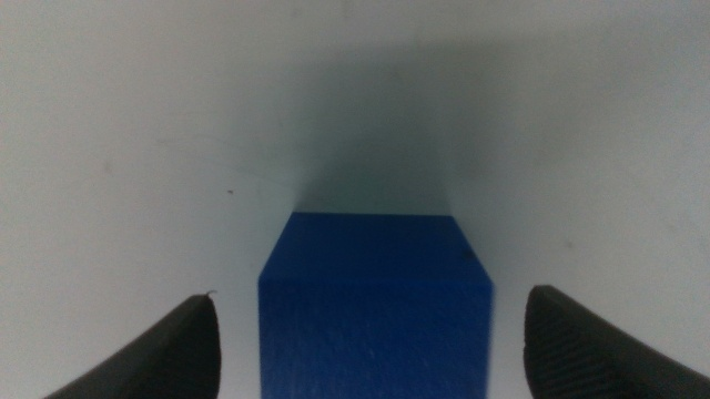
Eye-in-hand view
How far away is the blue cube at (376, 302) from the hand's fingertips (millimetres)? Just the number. 14
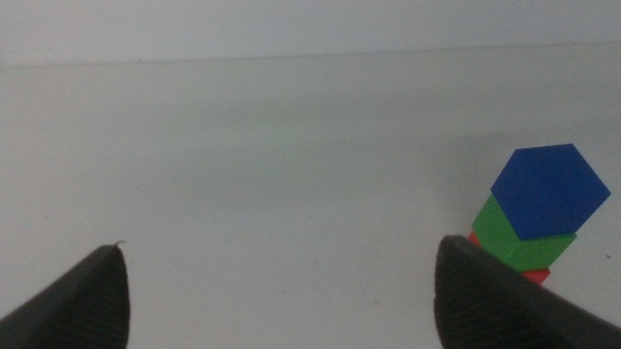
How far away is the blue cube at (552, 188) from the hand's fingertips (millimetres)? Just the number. 312
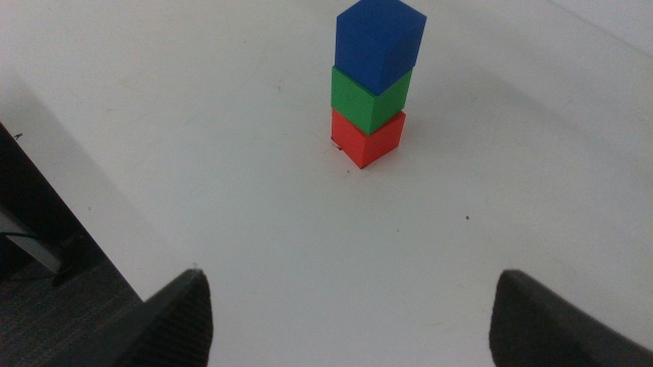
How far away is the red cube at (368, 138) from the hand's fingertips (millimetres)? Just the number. 315
